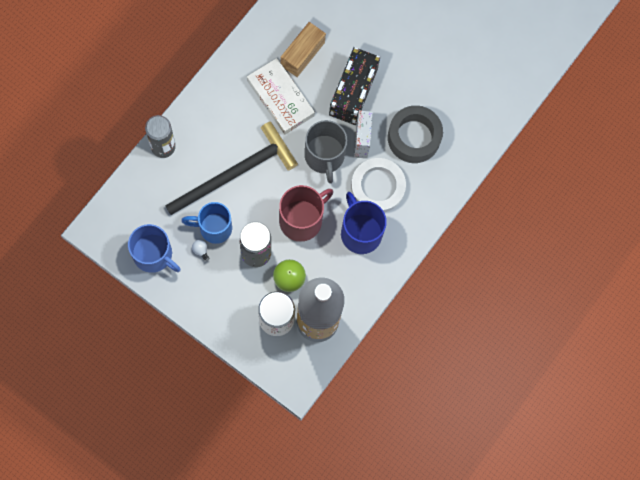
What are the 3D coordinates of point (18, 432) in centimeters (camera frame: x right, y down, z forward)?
(-78.4, 50.1, 339.3)

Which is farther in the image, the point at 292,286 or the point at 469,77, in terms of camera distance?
the point at 469,77

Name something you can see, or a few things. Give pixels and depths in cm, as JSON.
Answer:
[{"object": "bottle", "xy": [319, 309], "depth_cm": 245.1}, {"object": "box", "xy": [280, 96], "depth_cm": 280.1}]

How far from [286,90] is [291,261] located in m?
0.383

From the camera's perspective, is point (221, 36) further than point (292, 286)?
Yes

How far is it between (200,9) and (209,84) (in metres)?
0.918

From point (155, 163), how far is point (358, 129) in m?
0.441

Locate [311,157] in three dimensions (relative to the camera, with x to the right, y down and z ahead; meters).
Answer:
(-0.018, -0.172, 2.721)

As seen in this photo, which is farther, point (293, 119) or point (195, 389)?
point (195, 389)

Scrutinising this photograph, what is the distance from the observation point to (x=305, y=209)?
2.768m

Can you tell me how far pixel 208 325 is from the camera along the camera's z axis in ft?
8.880

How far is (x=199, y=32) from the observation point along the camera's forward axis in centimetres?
367.2

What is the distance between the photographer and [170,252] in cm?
270.1

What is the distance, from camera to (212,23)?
3680mm

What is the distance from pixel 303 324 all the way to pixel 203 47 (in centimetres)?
132.5

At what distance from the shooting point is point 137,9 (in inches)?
144.95

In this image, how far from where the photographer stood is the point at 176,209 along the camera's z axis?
2741 mm

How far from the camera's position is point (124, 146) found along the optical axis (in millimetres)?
3585
